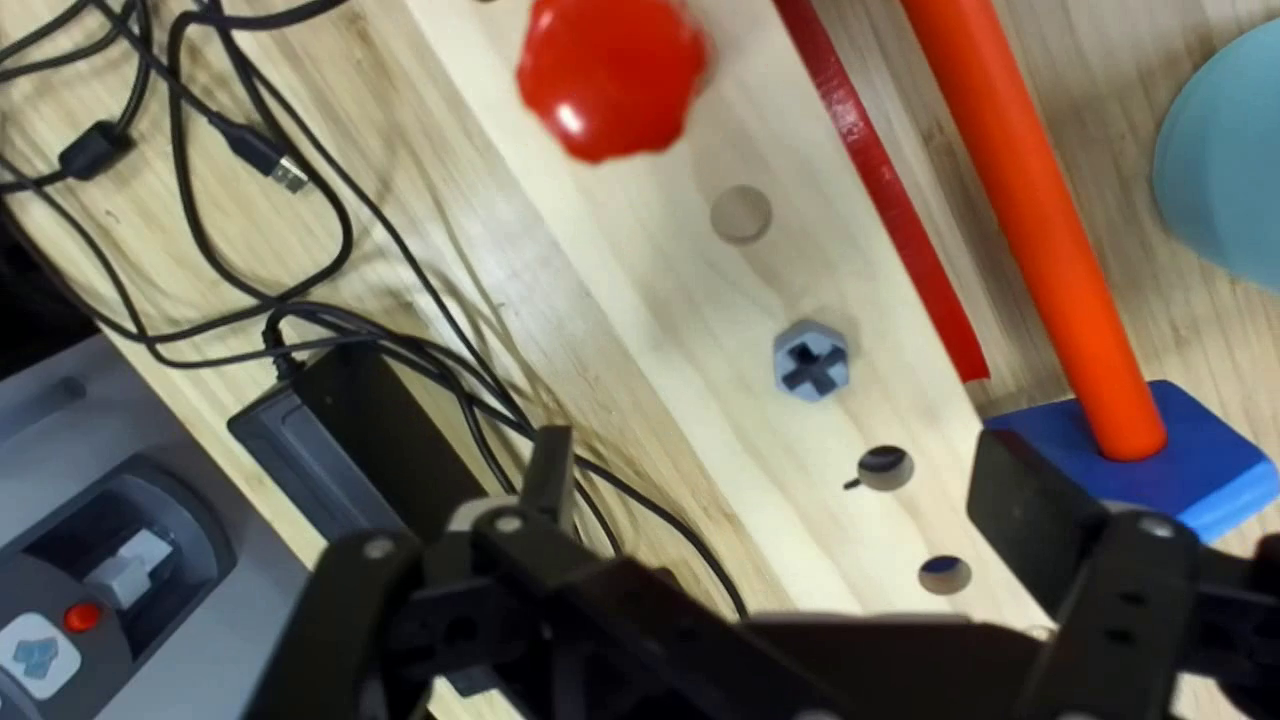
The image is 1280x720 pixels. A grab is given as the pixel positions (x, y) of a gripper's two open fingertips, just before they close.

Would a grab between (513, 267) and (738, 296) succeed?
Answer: No

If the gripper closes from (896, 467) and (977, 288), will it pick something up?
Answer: No

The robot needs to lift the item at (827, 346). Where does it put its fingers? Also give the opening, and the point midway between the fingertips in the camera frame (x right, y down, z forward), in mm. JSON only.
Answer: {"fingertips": [[726, 367], [891, 341]], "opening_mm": 40, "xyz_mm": [41, -2, 181]}

